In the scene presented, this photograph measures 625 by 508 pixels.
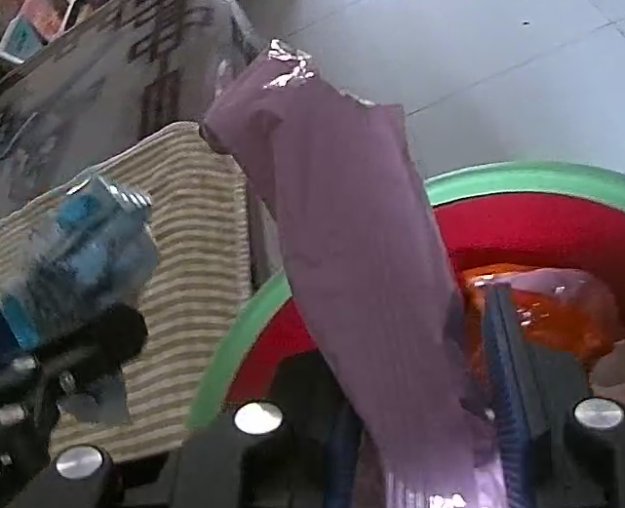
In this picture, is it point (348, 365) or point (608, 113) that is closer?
point (348, 365)

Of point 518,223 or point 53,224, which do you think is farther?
point 518,223

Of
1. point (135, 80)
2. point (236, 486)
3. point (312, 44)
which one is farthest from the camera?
point (312, 44)

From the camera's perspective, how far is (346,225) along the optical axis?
101mm

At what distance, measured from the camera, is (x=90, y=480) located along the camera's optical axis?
0.247 feet

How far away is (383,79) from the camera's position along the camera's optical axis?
5.088 feet

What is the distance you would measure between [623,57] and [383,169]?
138.2 cm

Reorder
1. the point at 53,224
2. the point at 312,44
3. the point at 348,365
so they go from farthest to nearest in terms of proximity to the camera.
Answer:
the point at 312,44, the point at 53,224, the point at 348,365

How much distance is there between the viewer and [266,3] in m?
2.058

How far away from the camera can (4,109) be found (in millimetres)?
738

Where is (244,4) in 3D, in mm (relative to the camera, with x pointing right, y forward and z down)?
(-286, 2148, -935)

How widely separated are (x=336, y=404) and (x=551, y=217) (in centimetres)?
19.7

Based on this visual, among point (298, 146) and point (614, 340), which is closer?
point (298, 146)

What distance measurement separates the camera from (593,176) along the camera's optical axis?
22.9 centimetres

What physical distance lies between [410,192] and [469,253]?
0.663ft

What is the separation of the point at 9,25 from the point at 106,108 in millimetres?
995

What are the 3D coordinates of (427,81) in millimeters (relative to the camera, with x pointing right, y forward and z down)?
(289, 1465, -439)

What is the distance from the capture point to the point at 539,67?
1313mm

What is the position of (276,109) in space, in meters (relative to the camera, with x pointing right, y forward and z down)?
(-0.007, 0.107, -0.026)

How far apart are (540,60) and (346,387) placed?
1424 mm

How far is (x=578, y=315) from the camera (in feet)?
0.933

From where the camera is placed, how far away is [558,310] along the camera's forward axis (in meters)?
0.288

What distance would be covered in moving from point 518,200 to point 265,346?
0.440 ft
